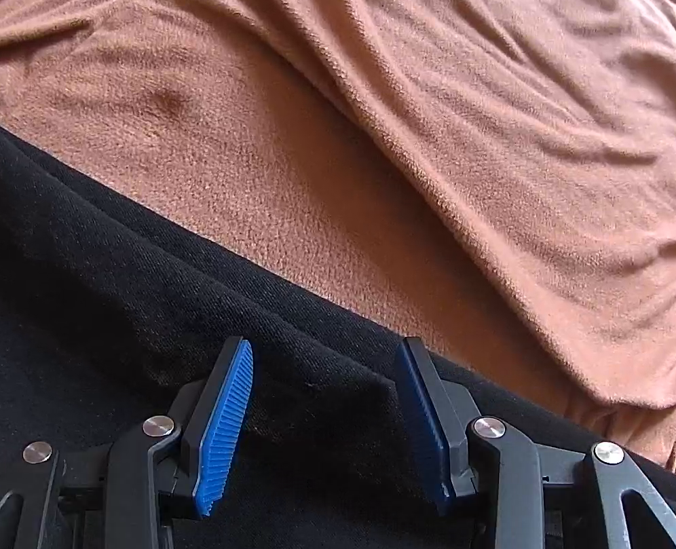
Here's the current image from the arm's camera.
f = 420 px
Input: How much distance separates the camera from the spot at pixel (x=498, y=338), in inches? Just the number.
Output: 6.1
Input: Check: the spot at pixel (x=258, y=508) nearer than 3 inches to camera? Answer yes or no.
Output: no
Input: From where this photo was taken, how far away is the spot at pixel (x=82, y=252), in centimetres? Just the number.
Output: 10.9
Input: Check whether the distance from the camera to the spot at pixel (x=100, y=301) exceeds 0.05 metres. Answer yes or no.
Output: yes
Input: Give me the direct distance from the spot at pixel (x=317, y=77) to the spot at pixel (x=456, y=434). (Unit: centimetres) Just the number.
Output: 14.2
